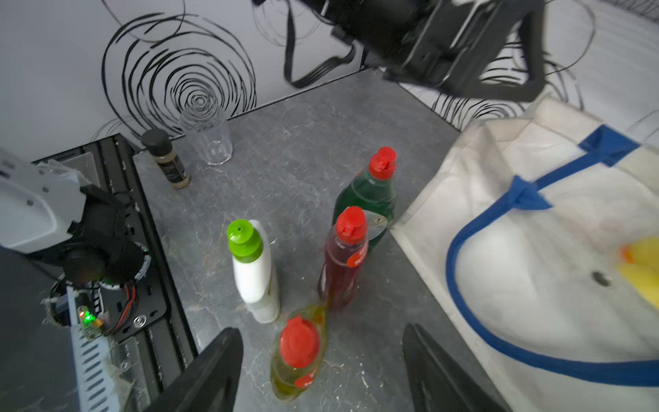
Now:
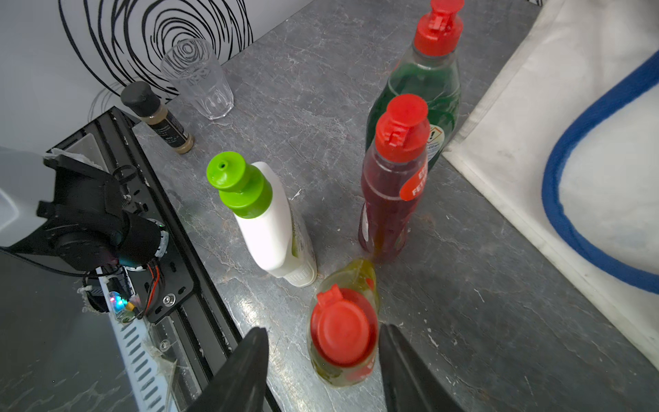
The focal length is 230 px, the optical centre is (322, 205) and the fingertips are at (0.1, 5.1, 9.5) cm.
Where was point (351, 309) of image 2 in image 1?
[307, 330]
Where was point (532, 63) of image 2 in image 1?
[441, 189]
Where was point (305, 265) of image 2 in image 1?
[273, 304]
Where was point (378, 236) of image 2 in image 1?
[331, 289]
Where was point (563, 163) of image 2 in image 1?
[455, 257]
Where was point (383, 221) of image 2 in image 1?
[336, 278]
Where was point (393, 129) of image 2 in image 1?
[345, 226]
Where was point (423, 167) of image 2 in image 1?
[363, 248]
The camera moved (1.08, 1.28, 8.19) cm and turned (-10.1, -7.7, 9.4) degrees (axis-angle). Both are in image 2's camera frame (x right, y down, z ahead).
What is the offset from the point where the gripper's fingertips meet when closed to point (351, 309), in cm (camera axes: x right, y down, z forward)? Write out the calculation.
Same point in image 1: (307, 330)
Lens distortion: small, but non-square pixels can throw off triangulation
Estimated depth ≈ 9.2 cm
Right of the camera ≈ 1.2 cm
Down from the camera ≈ 3.9 cm
From the fingertips = (right, down, depth) - fingertips = (1.2, 3.9, 9.2) - (0.1, 5.1, 9.5) = (1.1, -1.2, -0.3) cm
Between the fingers? maybe
